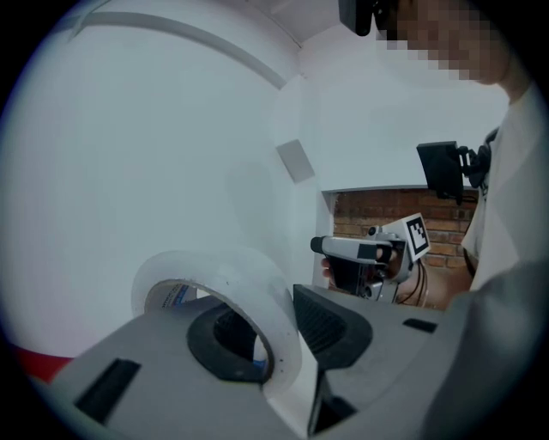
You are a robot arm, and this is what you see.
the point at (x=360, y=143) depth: 0.67 metres
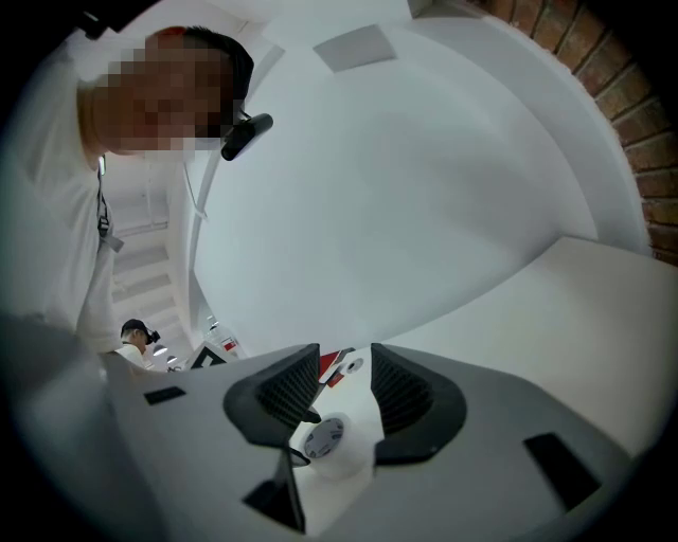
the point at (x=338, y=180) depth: 0.52 metres
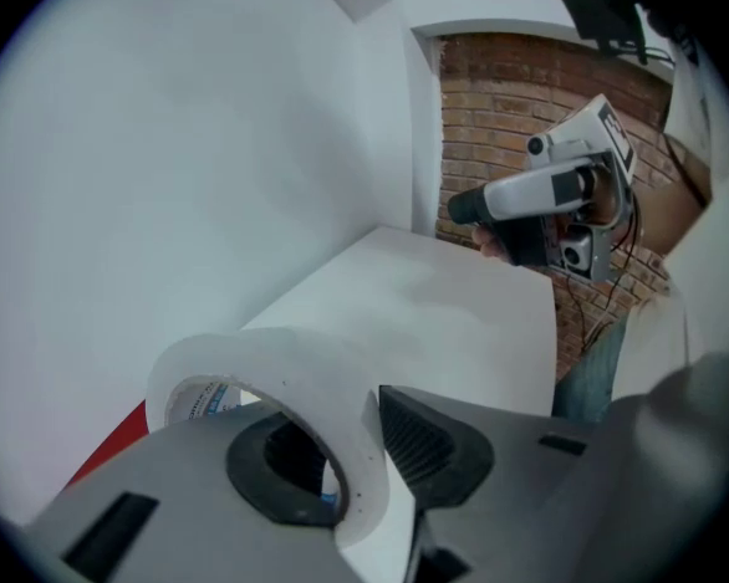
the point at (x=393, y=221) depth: 0.75 metres
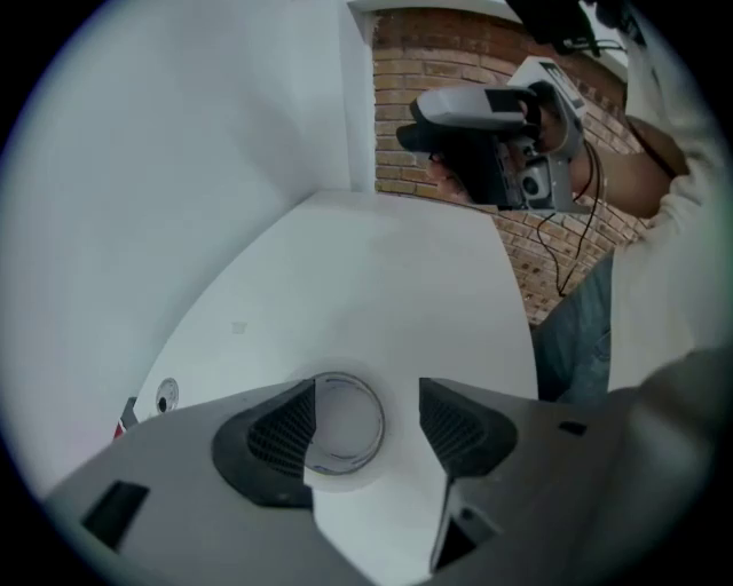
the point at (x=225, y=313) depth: 0.28 metres
